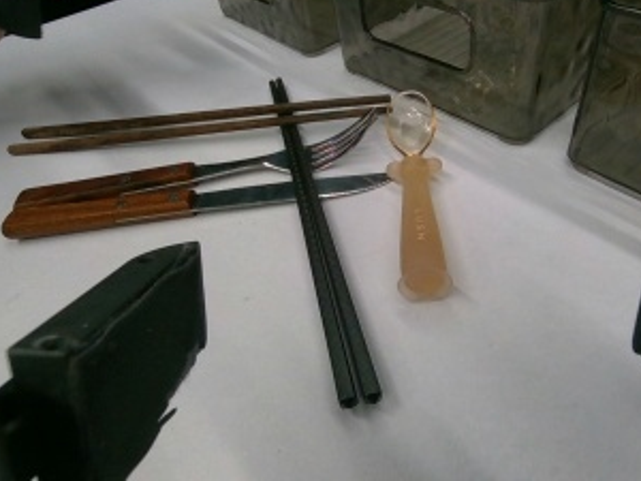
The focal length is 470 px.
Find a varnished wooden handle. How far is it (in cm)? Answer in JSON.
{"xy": [84, 216], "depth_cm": 23.4}
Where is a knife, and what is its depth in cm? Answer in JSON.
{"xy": [144, 208], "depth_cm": 23.3}
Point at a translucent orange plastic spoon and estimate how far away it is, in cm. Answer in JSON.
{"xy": [426, 283], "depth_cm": 18.2}
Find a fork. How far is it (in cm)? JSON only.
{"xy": [178, 176], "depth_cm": 24.9}
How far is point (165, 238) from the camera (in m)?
0.230
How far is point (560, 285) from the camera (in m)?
0.181
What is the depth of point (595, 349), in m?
0.161
